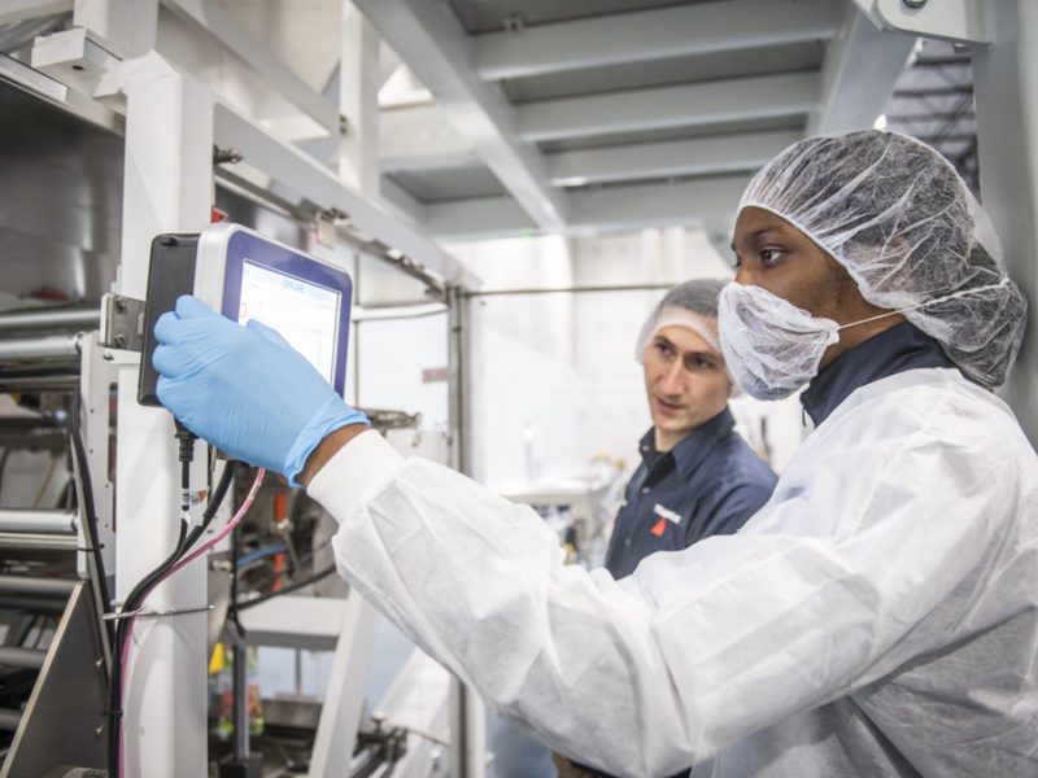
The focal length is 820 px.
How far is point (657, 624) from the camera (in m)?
0.68
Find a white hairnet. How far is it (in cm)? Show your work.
Location: (903, 239)
Endpoints: (797, 143), (1020, 340)
Size in the image = √((1020 - 797)² + (340 - 143)²) = 298 px
True size ≈ 31.8 cm
Depth = focal length × true size / size in the image = 820 × 31.8 / 298 = 87.5 cm
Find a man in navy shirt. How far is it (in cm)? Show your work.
Location: (687, 438)
Endpoints: (676, 550), (697, 280)
Size in the image = √((697 - 676)² + (550 - 280)²) = 271 px
True size ≈ 50.8 cm
Depth = focal length × true size / size in the image = 820 × 50.8 / 271 = 153.7 cm
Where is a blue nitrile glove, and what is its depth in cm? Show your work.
Location: (245, 389)
Endpoints: (155, 327), (323, 438)
Size in the image = √((323 - 155)² + (438 - 327)²) = 201 px
True size ≈ 19.1 cm
Depth = focal length × true size / size in the image = 820 × 19.1 / 201 = 77.9 cm
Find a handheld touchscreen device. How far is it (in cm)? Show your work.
Location: (252, 293)
Endpoints: (151, 270), (348, 317)
Size in the image = √((348 - 151)² + (317 - 270)²) = 203 px
True size ≈ 20.4 cm
Depth = focal length × true size / size in the image = 820 × 20.4 / 203 = 82.4 cm
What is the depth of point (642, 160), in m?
1.85
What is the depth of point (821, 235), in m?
0.89
